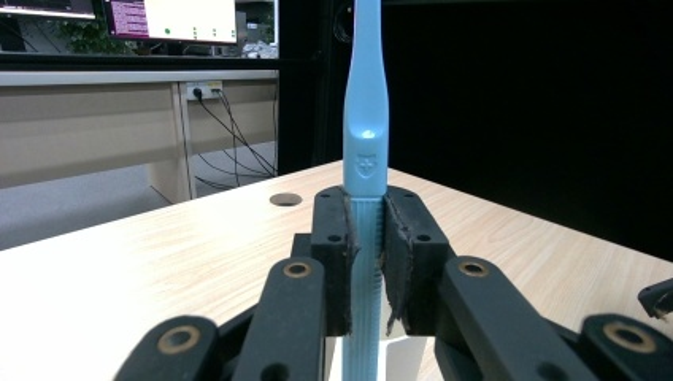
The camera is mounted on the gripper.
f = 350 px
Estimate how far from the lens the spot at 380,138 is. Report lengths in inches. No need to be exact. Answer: Around 4 inches.
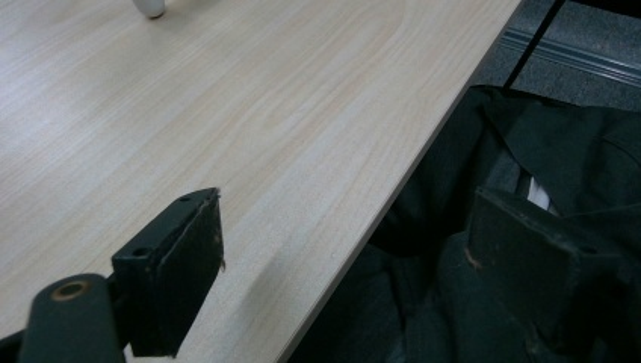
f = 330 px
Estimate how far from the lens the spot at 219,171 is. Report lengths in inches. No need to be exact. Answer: Around 6 inches.
